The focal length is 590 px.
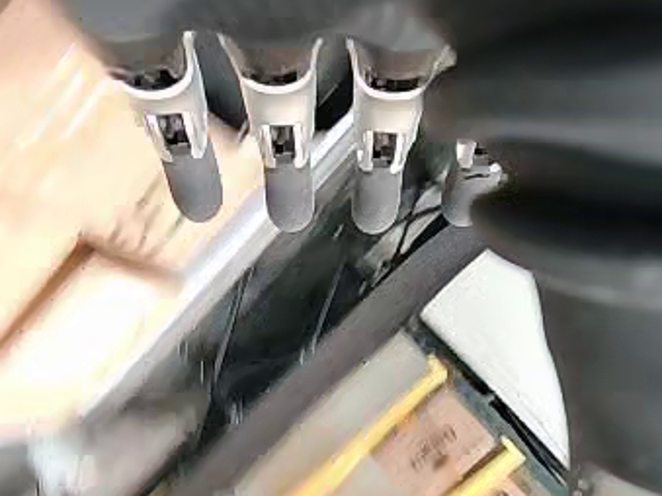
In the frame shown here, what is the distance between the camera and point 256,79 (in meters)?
0.129

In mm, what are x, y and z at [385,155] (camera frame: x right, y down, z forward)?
(16, -26, 170)

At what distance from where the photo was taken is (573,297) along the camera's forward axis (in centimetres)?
7.1

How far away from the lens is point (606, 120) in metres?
0.062

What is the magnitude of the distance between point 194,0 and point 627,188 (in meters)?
0.074

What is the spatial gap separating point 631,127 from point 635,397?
0.099ft

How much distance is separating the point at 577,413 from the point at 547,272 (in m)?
0.024

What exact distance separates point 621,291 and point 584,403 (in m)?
0.019

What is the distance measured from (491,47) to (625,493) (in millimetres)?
57

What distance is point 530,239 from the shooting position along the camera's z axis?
68 millimetres

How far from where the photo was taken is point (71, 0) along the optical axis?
10.1 centimetres

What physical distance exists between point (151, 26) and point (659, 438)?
99mm

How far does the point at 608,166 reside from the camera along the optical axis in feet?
0.214

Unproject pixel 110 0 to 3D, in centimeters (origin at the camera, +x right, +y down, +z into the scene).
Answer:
(-3.5, -3.9, 10.1)

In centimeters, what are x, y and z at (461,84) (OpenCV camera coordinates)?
(1.5, -1.9, 7.0)

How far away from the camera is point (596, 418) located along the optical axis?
2.81 inches

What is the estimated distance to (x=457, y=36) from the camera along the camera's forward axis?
0.074m

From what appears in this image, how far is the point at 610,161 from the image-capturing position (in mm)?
65
